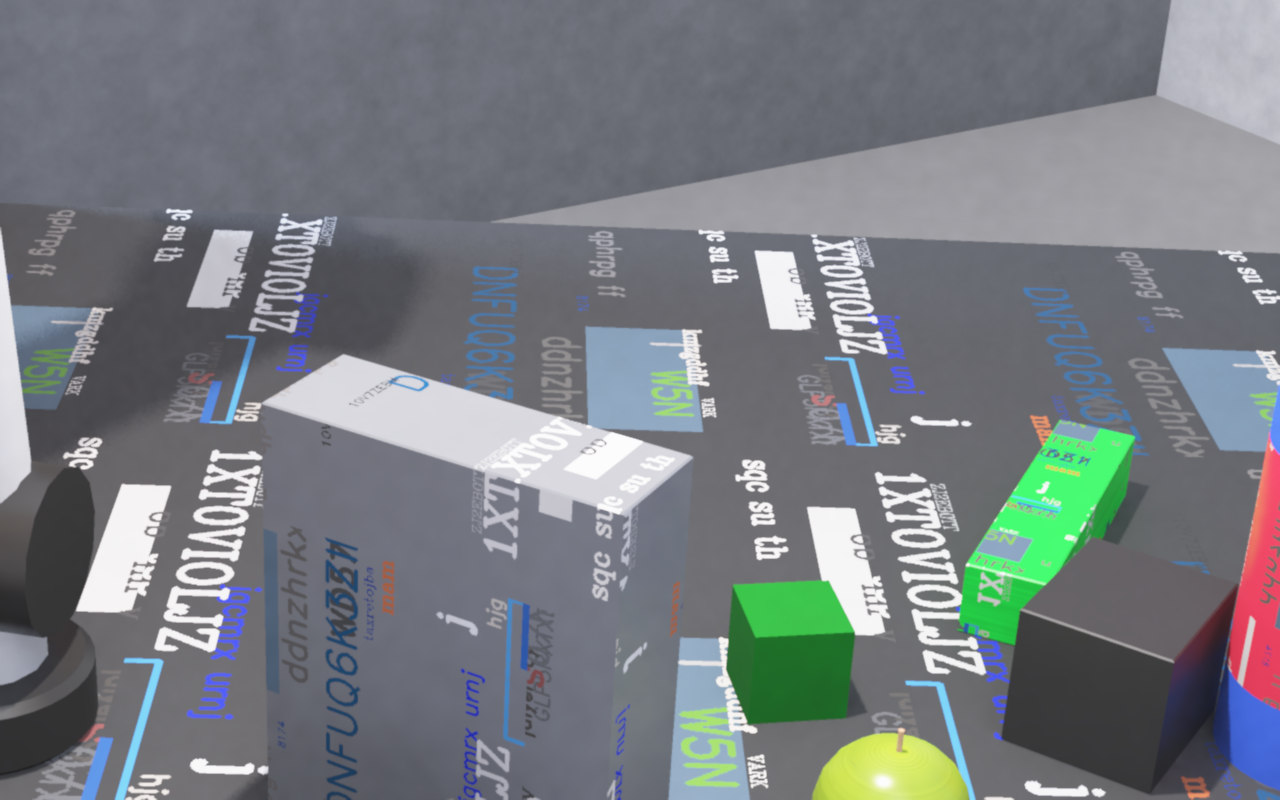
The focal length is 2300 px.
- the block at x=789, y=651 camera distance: 41 inches.
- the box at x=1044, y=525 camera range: 46 inches.
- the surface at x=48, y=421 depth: 51 inches.
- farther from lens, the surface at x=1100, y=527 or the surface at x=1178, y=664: The surface at x=1100, y=527.
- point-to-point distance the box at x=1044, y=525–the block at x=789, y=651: 8 inches.
